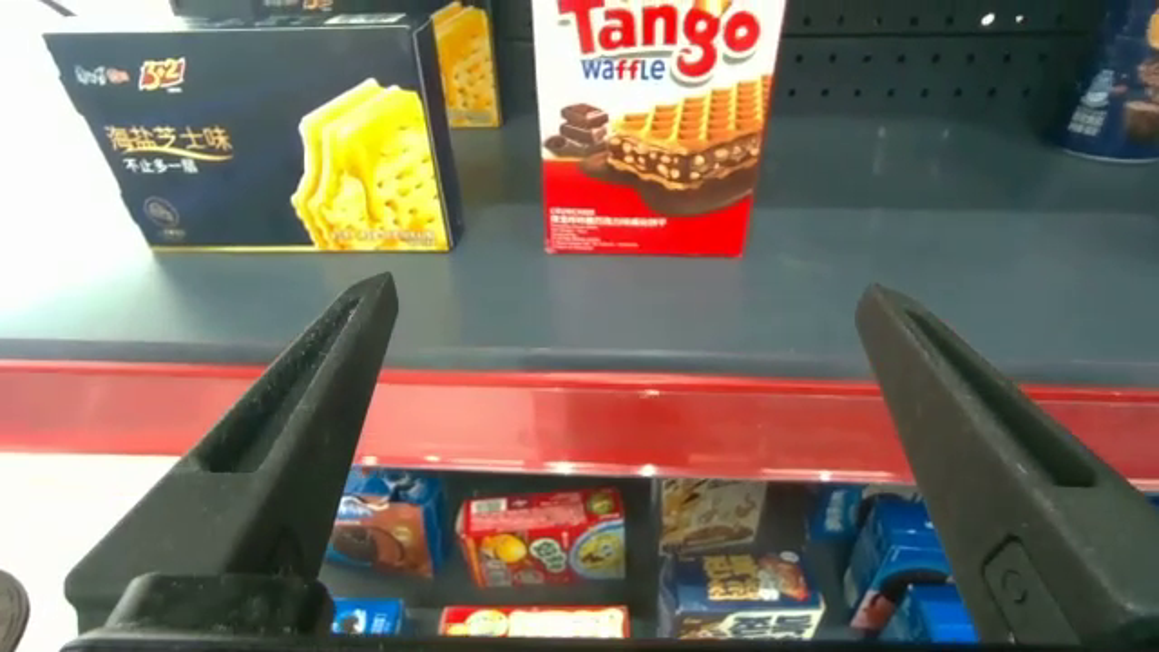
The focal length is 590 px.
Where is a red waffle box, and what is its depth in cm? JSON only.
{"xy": [656, 124], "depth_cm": 25.0}
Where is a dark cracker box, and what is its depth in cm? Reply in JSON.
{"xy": [272, 134], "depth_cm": 26.6}
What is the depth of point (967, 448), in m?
0.09
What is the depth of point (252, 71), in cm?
24.9
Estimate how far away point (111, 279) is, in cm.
29.1
